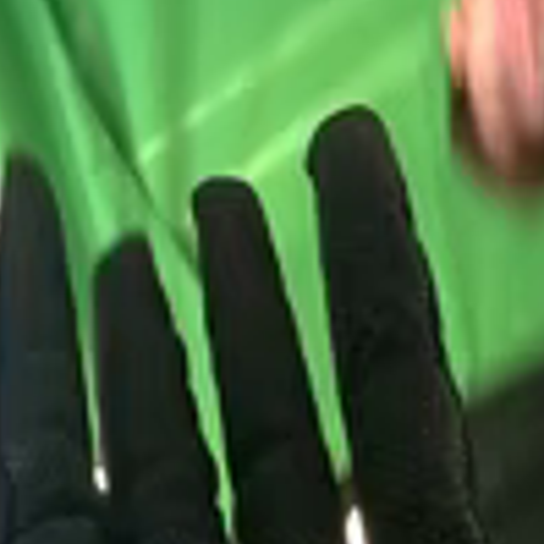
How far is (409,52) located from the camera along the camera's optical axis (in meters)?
1.38

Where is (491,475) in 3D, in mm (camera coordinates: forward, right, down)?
(2676, 931, 486)

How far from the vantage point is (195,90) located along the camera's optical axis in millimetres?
1377

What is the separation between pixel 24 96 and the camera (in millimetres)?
1370

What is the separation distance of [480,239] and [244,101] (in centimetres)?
57.1

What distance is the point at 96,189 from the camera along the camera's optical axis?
1407mm

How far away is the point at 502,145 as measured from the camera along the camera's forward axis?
2.895 ft

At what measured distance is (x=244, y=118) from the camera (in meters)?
1.40

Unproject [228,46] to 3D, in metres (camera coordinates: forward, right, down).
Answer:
(1.367, -0.098, -0.280)

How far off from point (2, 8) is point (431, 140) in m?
0.97

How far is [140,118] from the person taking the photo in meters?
1.38

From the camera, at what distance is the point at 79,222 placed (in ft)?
4.67

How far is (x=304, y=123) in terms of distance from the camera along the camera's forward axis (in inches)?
55.29

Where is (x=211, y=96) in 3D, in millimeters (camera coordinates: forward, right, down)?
(1382, -136, -221)

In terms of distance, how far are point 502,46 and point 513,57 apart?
16mm
